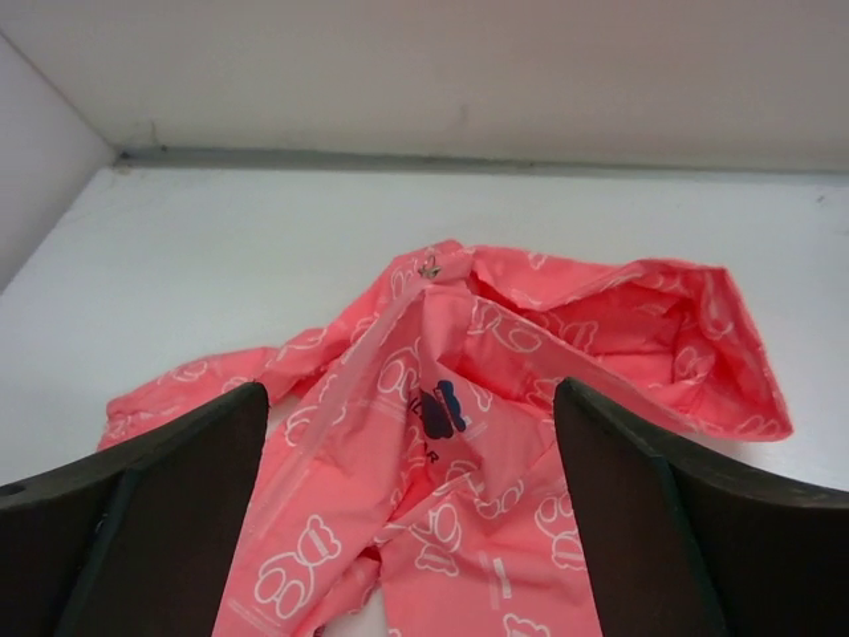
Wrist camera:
If you want to line up with the dark tag, is it a left or a right move? -> Right.
At what distance from the camera does the dark tag appear? -> 340mm.
